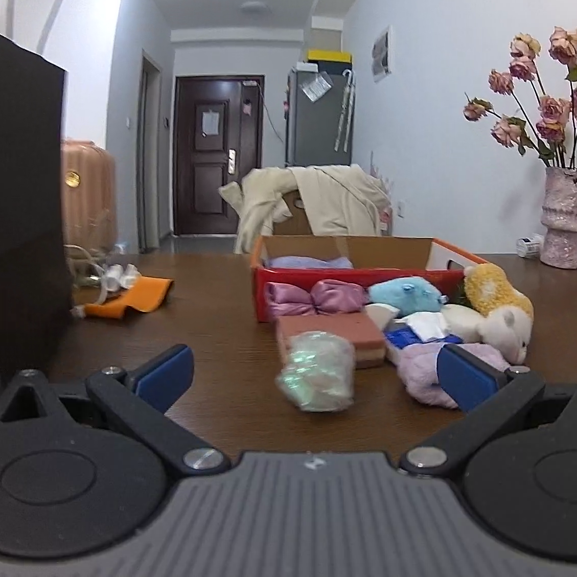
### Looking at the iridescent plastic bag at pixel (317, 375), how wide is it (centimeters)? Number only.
5.5

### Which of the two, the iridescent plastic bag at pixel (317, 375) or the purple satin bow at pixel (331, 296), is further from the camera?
purple satin bow

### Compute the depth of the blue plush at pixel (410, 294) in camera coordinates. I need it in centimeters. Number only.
41.2

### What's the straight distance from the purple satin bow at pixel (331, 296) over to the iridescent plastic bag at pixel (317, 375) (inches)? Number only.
6.0

